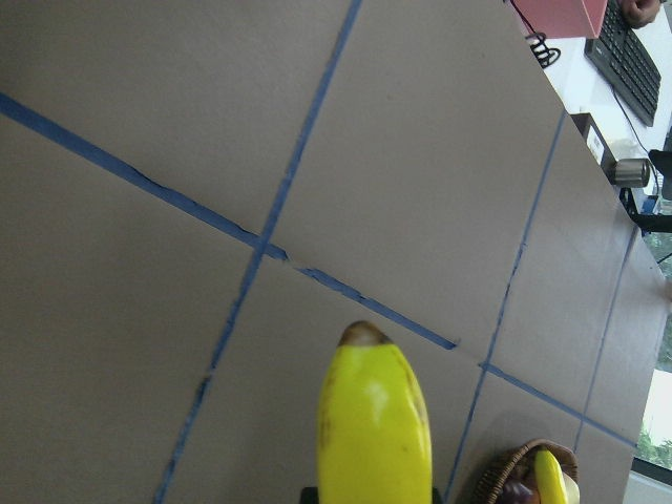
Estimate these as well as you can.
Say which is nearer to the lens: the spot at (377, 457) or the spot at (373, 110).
the spot at (377, 457)

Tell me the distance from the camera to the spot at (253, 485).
16.3 inches

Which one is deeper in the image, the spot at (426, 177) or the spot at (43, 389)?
the spot at (426, 177)

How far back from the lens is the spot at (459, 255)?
22.9 inches

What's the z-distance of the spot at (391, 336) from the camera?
20.2 inches

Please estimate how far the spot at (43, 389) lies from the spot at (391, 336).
12.6 inches

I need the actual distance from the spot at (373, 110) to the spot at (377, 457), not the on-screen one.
14.4 inches

